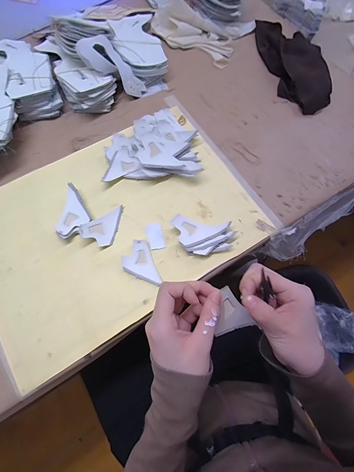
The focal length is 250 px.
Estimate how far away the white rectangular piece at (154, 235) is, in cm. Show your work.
Opposite edges: (152, 223), (158, 249)
Real size: about 4.3 cm
Size in the image = sqrt((158 - 152)^2 + (249 - 223)^2) = 27 px
Depth = focal length * real size / size in the image = 250 * 4.3 / 27 = 39.8 cm
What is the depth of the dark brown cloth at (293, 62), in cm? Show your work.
Opposite edges: (270, 21), (311, 115)
Real size: about 21.9 cm
Size in the image = sqrt((311 - 270)^2 + (115 - 21)^2) = 103 px
Depth = focal length * real size / size in the image = 250 * 21.9 / 103 = 53.2 cm
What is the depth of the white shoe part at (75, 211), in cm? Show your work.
Opposite edges: (75, 187), (61, 238)
Real size: about 8.6 cm
Size in the image = sqrt((75 - 61)^2 + (238 - 187)^2) = 53 px
Depth = focal length * real size / size in the image = 250 * 8.6 / 53 = 40.6 cm
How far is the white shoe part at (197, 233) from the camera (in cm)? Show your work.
Opposite edges: (171, 221), (227, 230)
Real size: about 9.1 cm
Size in the image = sqrt((227 - 171)^2 + (230 - 221)^2) = 57 px
Depth = focal length * real size / size in the image = 250 * 9.1 / 57 = 39.9 cm
